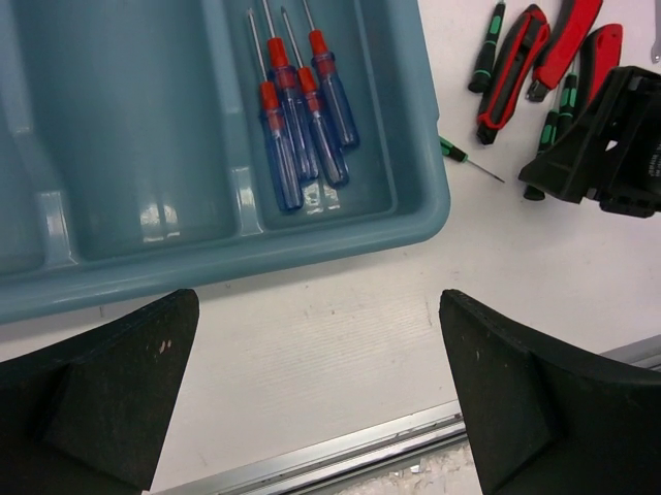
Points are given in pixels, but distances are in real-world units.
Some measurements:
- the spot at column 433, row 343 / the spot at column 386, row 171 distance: 17 cm
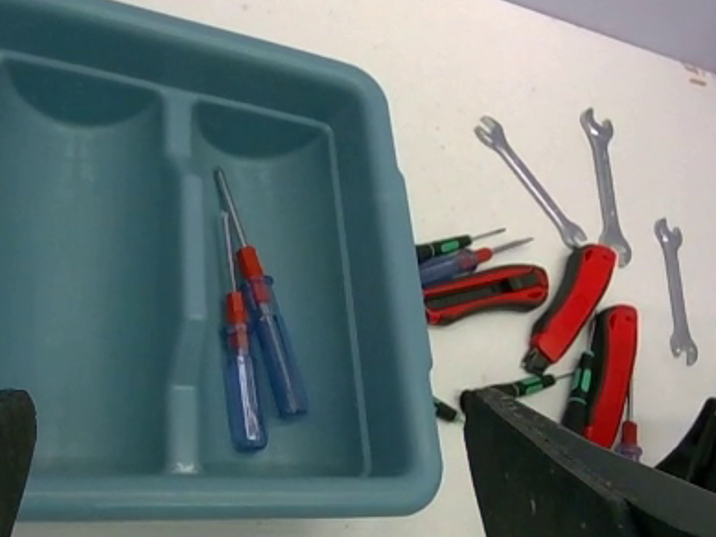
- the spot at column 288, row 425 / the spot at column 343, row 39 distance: 36 cm
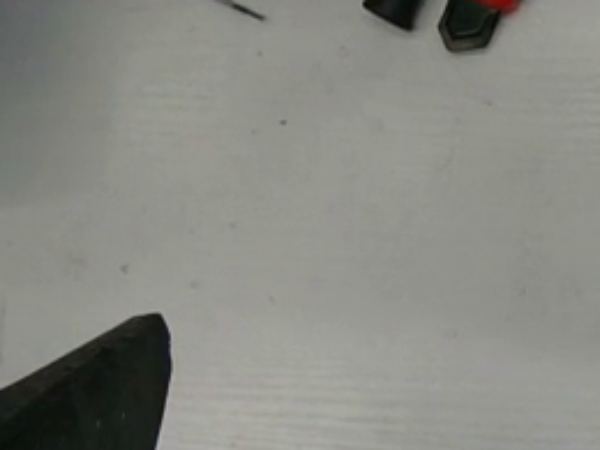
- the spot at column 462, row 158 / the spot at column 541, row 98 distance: 3 cm
